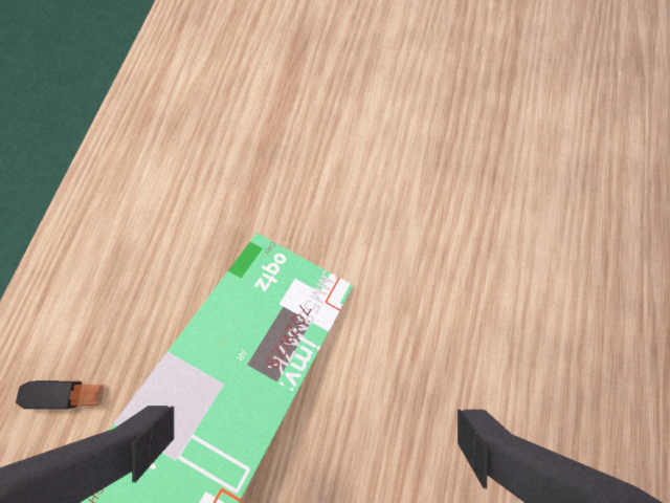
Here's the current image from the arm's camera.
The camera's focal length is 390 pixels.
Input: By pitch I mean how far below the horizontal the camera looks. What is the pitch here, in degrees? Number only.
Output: 73
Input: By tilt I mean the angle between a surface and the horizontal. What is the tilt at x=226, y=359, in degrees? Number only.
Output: 14
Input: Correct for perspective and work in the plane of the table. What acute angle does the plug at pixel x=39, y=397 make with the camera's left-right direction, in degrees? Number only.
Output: 1
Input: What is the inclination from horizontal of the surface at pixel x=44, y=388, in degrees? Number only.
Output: 2
